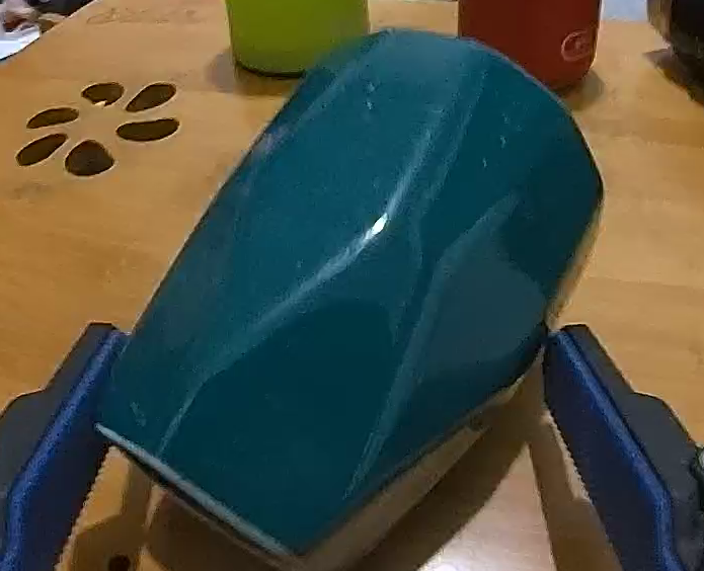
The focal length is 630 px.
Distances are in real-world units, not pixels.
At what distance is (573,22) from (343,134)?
16.3 cm

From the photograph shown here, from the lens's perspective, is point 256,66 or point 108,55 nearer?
point 256,66

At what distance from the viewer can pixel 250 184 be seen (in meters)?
0.094

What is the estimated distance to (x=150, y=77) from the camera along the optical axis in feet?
0.878

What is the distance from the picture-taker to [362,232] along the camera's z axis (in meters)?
0.084

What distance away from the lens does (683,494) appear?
0.233ft

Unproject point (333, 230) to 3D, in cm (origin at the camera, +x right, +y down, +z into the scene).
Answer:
(-0.2, -0.7, 8.5)

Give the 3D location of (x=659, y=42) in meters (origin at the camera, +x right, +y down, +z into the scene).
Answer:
(0.154, -0.114, 0.266)

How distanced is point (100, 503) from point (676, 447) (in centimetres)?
11.2

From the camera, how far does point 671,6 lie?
0.222m

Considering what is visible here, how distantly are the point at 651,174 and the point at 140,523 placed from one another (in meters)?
0.186

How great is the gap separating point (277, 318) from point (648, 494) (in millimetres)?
55

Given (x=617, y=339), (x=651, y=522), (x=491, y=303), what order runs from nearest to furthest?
(x=651, y=522) → (x=491, y=303) → (x=617, y=339)

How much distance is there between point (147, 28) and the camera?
310 mm

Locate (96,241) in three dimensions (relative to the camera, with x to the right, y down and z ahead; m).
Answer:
(-0.080, -0.012, 0.186)

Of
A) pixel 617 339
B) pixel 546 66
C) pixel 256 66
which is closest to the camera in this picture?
pixel 617 339

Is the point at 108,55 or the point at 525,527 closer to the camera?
the point at 525,527

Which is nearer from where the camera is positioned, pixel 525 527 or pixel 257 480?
pixel 257 480

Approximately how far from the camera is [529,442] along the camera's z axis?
5.17 inches

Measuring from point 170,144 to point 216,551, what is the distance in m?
0.156

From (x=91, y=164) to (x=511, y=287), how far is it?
17.8 cm

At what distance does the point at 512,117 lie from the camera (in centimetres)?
9.9

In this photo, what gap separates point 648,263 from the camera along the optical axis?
16.7 centimetres
